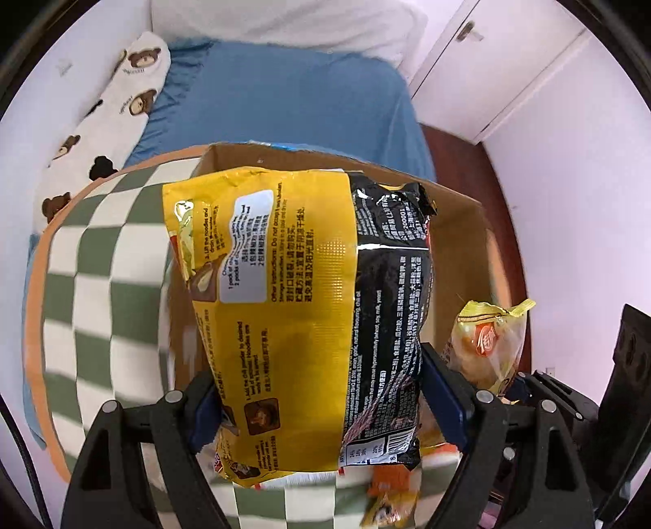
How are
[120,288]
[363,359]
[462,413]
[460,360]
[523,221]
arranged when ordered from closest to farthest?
[462,413], [363,359], [460,360], [120,288], [523,221]

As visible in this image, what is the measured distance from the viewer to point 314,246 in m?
0.074

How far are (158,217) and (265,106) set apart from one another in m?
0.807

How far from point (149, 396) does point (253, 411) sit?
250 millimetres

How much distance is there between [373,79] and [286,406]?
1381 millimetres

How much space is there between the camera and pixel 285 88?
837 mm

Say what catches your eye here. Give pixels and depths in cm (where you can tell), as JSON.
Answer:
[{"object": "blue sheet", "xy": [285, 93], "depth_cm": 83.0}, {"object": "bear-print pillow", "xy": [110, 110]}, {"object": "yellow-and-black noodle packet", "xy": [301, 309], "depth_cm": 7.7}, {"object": "green-and-white checked desk", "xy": [94, 293]}]

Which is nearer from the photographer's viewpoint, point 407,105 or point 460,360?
point 460,360

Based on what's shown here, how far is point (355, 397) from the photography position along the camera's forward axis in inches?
3.45

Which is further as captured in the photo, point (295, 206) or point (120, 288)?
point (120, 288)

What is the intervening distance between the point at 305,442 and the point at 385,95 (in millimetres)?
1294

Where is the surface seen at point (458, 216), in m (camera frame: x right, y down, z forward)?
(0.187, -0.085, 0.314)

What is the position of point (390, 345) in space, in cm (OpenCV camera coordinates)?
(2.3, 2.5, 8.6)

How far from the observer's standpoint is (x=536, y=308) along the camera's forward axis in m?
1.345

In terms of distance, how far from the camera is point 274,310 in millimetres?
76

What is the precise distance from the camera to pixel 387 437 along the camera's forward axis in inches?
3.88

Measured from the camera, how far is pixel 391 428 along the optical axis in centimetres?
9.7

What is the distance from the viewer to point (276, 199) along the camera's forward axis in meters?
0.075
